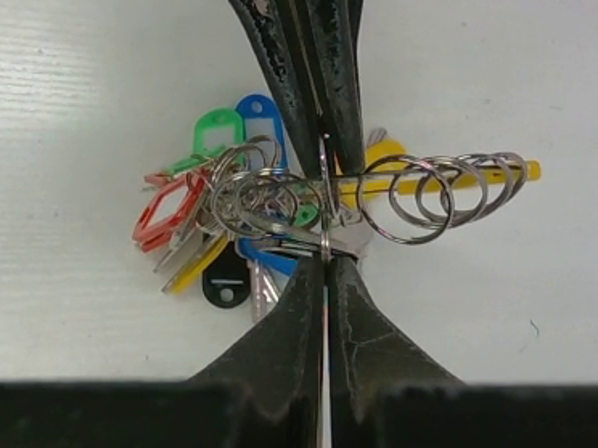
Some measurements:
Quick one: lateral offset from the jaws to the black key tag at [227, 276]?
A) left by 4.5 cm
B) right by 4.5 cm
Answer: A) left by 4.5 cm
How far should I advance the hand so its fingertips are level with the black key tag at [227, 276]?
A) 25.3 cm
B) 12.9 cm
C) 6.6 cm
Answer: C) 6.6 cm
